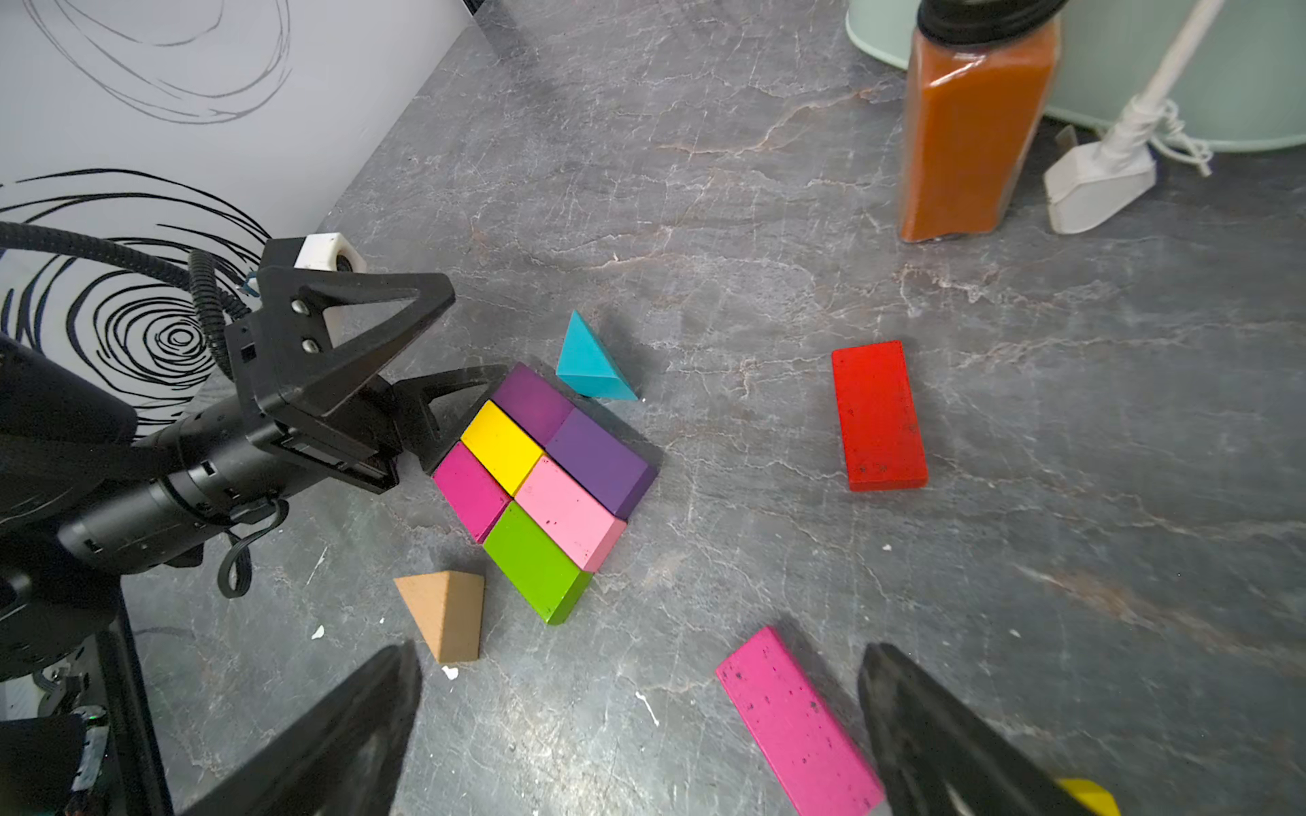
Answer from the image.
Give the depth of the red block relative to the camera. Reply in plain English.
Around 204 mm.
